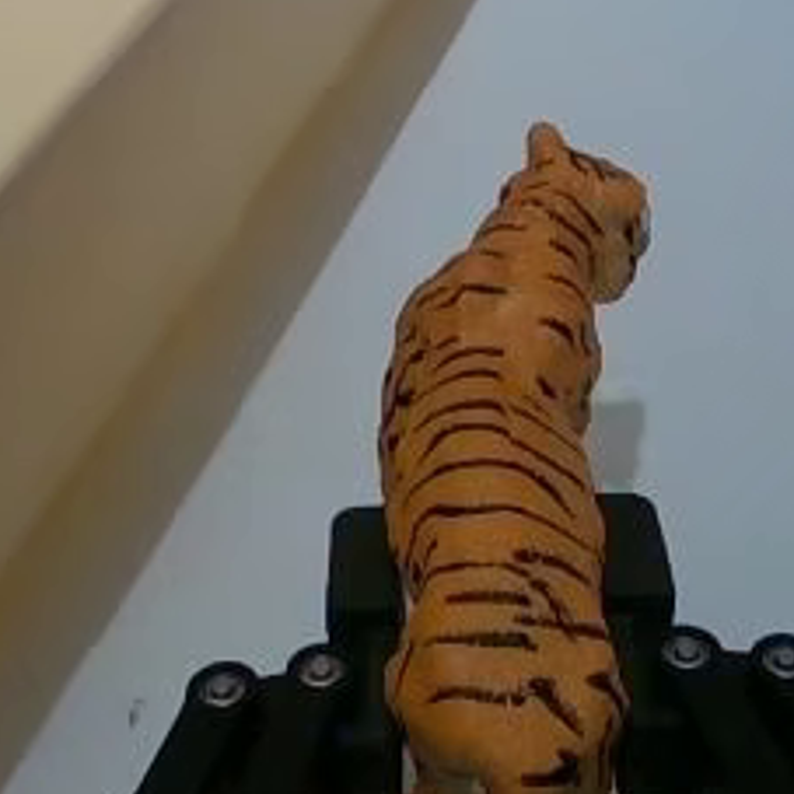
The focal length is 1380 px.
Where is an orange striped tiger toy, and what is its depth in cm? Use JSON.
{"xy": [498, 470], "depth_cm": 15.4}
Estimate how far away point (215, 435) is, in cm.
23.2
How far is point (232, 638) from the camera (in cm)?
20.8
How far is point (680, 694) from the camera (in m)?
0.145
